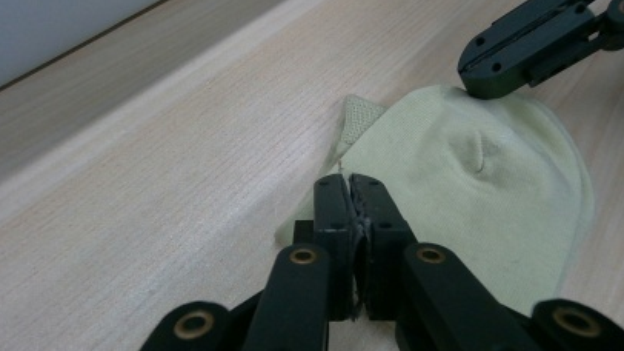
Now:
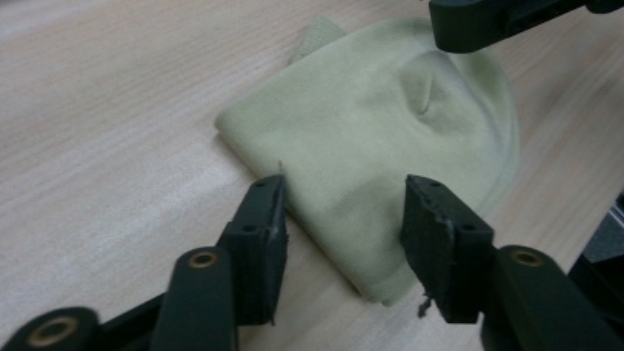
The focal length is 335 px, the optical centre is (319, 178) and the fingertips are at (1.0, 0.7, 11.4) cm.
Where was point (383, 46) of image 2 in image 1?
[422, 115]
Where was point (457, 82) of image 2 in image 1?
[506, 133]
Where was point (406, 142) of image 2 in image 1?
[472, 206]
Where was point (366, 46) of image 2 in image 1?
[405, 120]
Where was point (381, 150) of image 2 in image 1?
[448, 221]
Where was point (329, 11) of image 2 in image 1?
[358, 76]
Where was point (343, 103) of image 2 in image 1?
[396, 183]
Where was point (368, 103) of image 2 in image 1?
[422, 176]
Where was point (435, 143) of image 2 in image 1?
[503, 200]
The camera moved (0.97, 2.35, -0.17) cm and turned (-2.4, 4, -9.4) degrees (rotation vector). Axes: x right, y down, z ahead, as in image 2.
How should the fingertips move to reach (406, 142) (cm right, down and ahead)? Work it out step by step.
Same point in image 1: (472, 206)
Lens distortion: small
With the camera's turn undone = (472, 206) rotated by (2.4, -4, 9.4) degrees = (439, 213)
Parallax in y = 213 - 142 = 71 px
Pixels from centre = 213 - 178 = 35 px
Depth = (focal length · move down - pixels from centre · move ahead) / parallax = (335 · 2.35 - 35 · (-0.17)) / 71 = (787.25 - (-5.95)) / 71 = 793.2 / 71 = 11.2 cm
Right of the camera = (x - centre x) · depth / focal length = (406 - 319) · 11.2 / 335 = 2.9 cm
Down from the camera = (y - centre y) · depth / focal length = (142 - 178) · 11.2 / 335 = -1.2 cm
From the fingertips = (right, down, depth) - fingertips = (2.9, -1.2, 11.2) - (1.0, 0.7, 11.4) = (1.9, -1.9, -0.2) cm
If I closed now, would that point be between the fingertips? no
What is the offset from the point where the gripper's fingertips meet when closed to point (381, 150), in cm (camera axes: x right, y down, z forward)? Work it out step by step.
Same point in image 1: (448, 221)
Lens distortion: small
With the camera's turn undone = (448, 221) rotated by (2.4, -4, 9.4) degrees = (414, 224)
Parallax in y = 224 - 150 = 74 px
Pixels from centre = 224 - 178 = 46 px
Depth = (focal length · move down - pixels from centre · move ahead) / parallax = (335 · 2.35 - 46 · (-0.17)) / 74 = (787.25 - (-7.82)) / 74 = 795.07 / 74 = 10.7 cm
Right of the camera = (x - centre x) · depth / focal length = (381 - 319) · 10.7 / 335 = 2.0 cm
Down from the camera = (y - centre y) · depth / focal length = (150 - 178) · 10.7 / 335 = -0.9 cm
From the fingertips = (right, down, depth) - fingertips = (2.0, -0.9, 10.7) - (1.0, 0.7, 11.4) = (1.0, -1.6, -0.7) cm
If I closed now, would that point be between the fingertips? maybe
